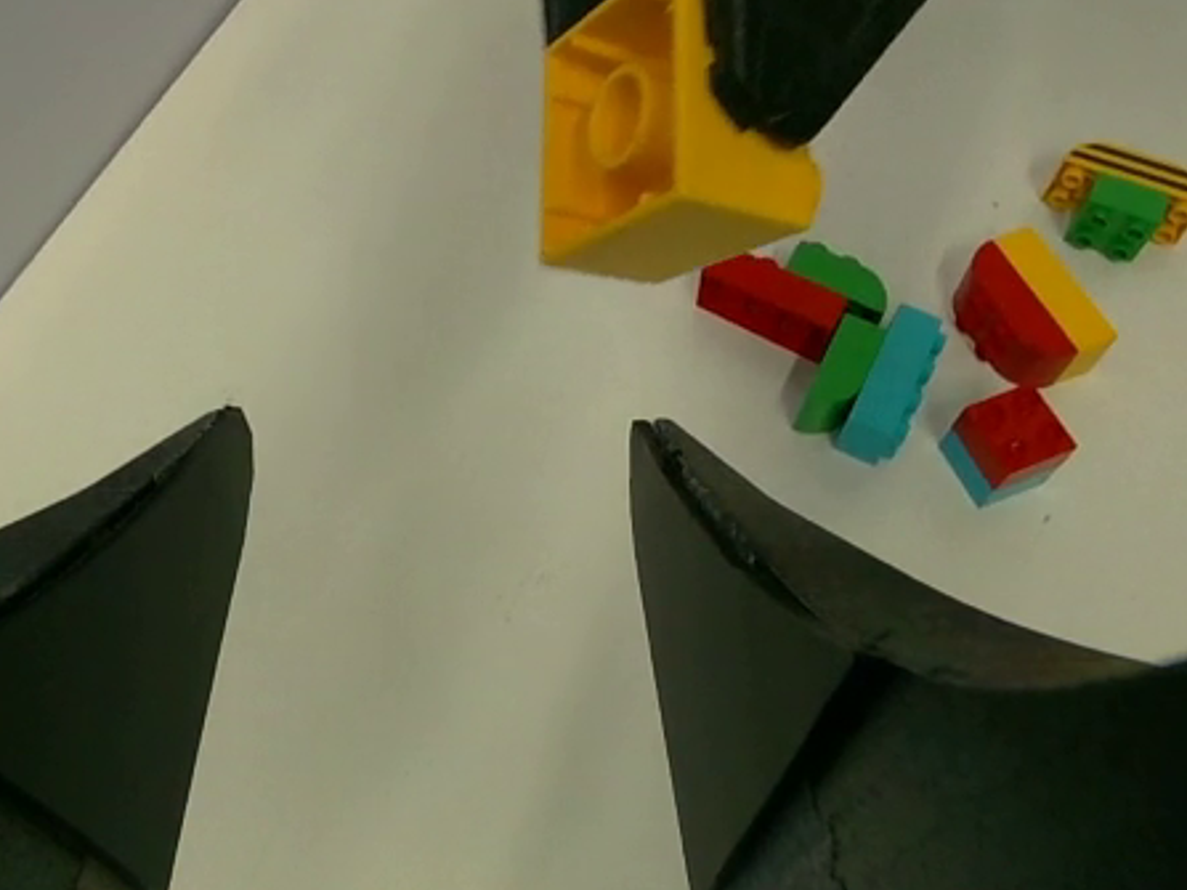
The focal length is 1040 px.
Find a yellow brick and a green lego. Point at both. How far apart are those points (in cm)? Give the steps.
Yellow brick: pixel (654, 189), depth ≈ 12.2 cm
Green lego: pixel (848, 359), depth ≈ 44.3 cm
Gap in the image plane ≈ 14.2 cm
Depth gap = 44.3 − 12.2 = 32.1 cm
Total distance = √(gap in the image plane² + depth gap²) = √(14.2² + 32.1²) = 35.1 cm
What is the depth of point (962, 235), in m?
0.51
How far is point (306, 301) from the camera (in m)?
0.52
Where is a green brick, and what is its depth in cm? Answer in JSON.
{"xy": [813, 261], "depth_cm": 47.1}
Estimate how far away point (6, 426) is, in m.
0.50
